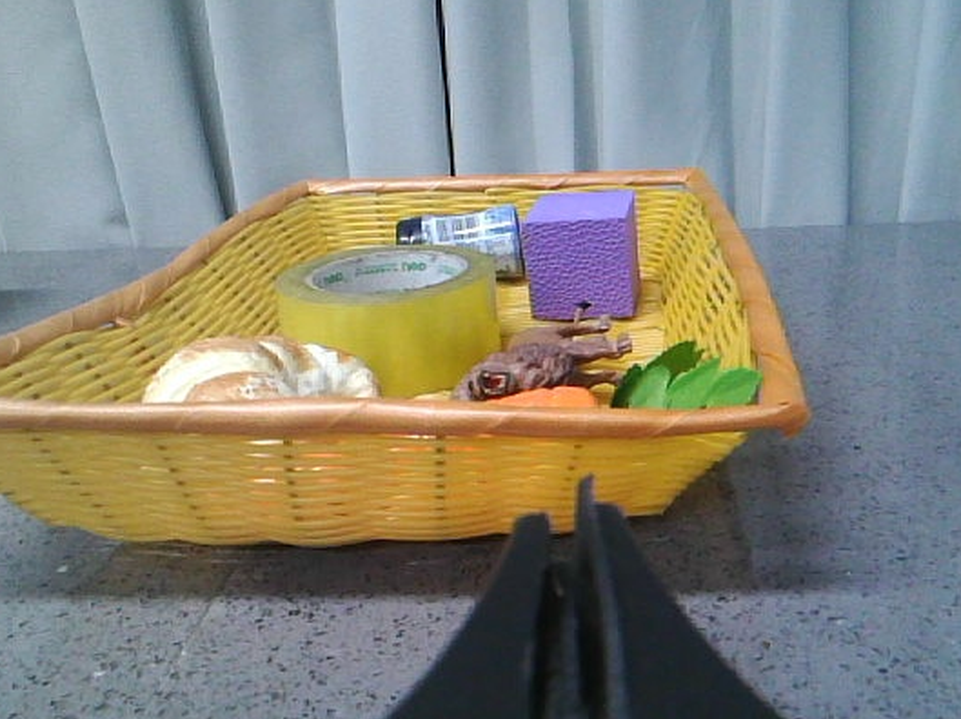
- Straight-line check: does the tape lie within 10 cm of the fingertips? Reply YES or NO.
- NO.
- Camera directions only: what left/right, up/down and forward/back move takes the yellow basket near column 307, row 472 to the brown toy near column 545, row 354?
- 7 cm right; 3 cm up; 12 cm forward.
- Keeping the brown toy where it is, which way must the shell-like bun be moved to reach it, right or left?
- Right.
